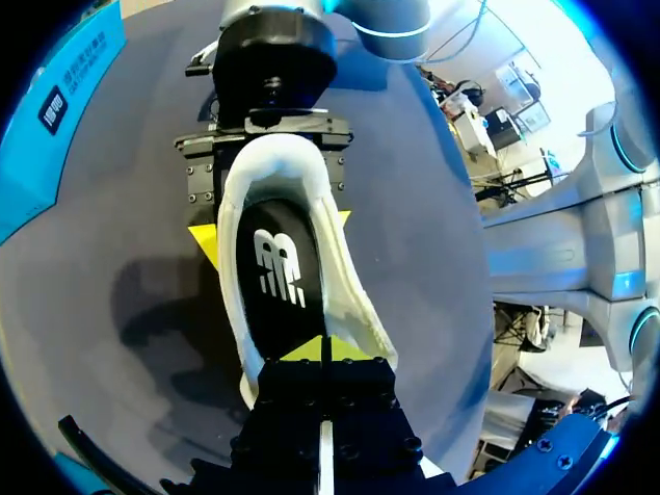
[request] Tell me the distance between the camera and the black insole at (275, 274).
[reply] Roughly 14.6 centimeters
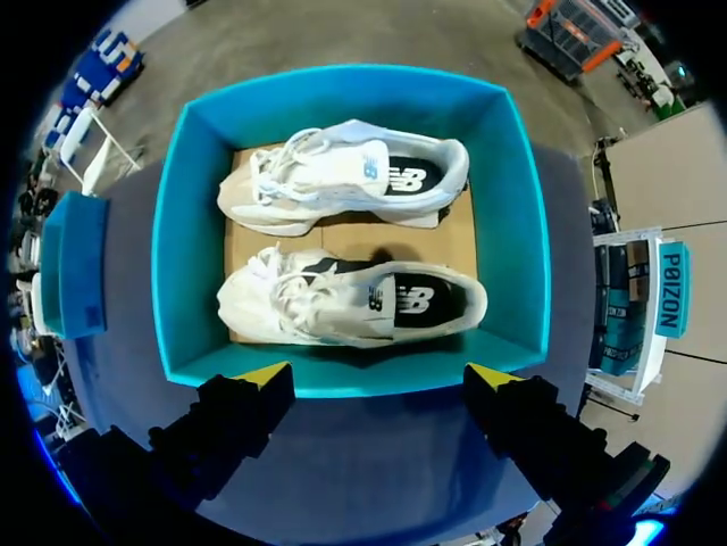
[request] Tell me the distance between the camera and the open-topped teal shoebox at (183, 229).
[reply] Roughly 18.9 centimeters
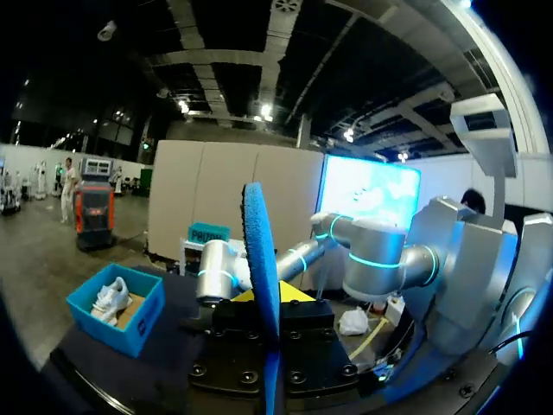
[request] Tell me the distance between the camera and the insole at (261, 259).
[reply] Roughly 6.6 centimeters
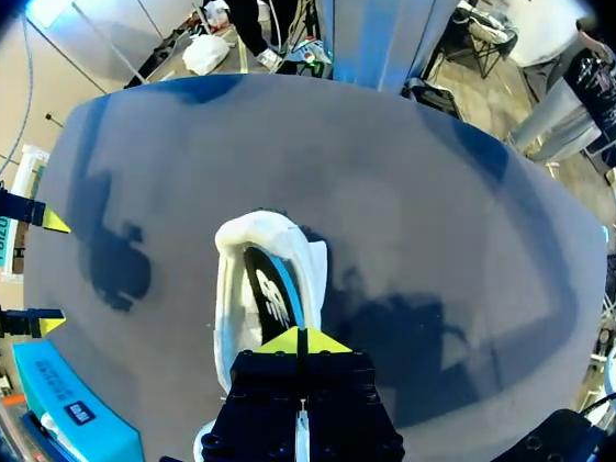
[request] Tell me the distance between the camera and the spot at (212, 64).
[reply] Roughly 123.3 centimeters
